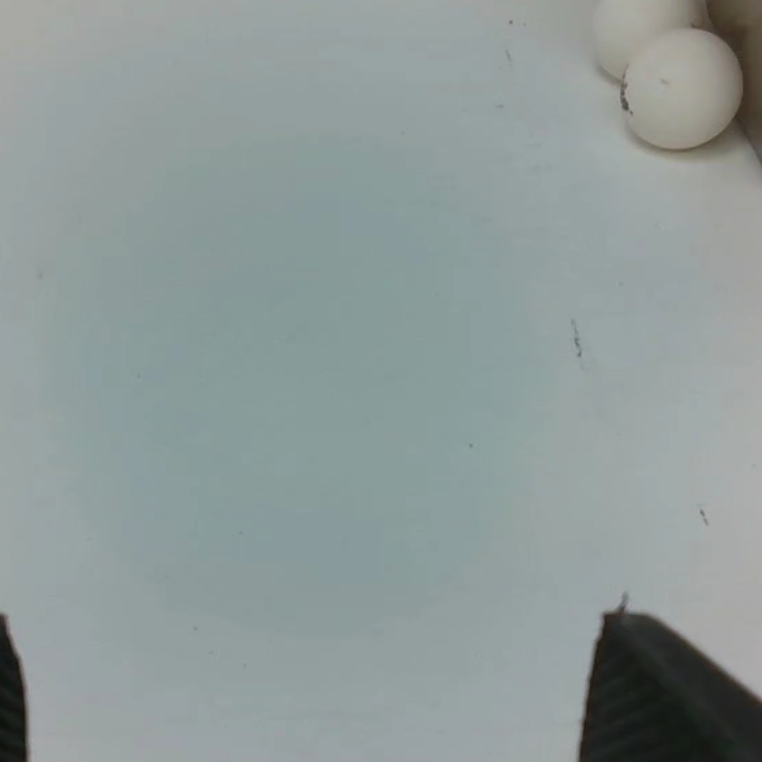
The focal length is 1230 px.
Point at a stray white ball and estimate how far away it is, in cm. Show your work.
Pixel: (684, 74)
Endpoints: (641, 50), (721, 130)
Size in pixels = √((721 − 641)² + (130 − 50)²) = 113 px
Physical size ≈ 3.8 cm
Depth = focal length × physical size / size in pixels = 1230 × 3.8 / 113 = 41.4 cm
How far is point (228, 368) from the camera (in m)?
0.351
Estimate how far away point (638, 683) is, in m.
0.102
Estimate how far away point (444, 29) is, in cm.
50.4
